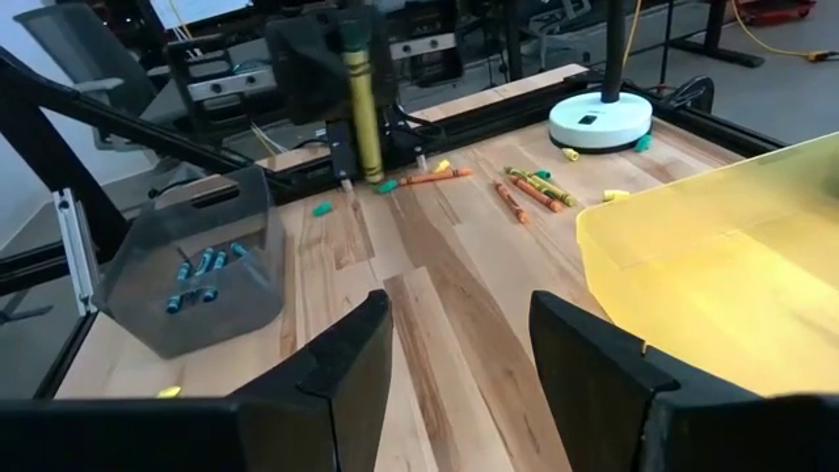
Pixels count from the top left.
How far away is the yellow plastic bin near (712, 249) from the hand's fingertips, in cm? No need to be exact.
From the fingertips, the distance to the yellow plastic bin near (712, 249) comes to 34 cm.

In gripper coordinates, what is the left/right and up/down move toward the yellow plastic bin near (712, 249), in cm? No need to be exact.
The in-plane displacement from the gripper axis to the yellow plastic bin near (712, 249) amounts to 23 cm to the right and 8 cm down.

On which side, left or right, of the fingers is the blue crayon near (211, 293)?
With the gripper as reference, the blue crayon near (211, 293) sits to the left.

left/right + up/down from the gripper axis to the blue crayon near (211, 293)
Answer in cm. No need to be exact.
Aligning the claw with the blue crayon near (211, 293) in gripper coordinates takes 19 cm to the left and 12 cm down.

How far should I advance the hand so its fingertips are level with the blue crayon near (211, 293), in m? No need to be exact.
Counting only the direction the gripper points, the blue crayon near (211, 293) is ahead of the jaw tips by 0.22 m.

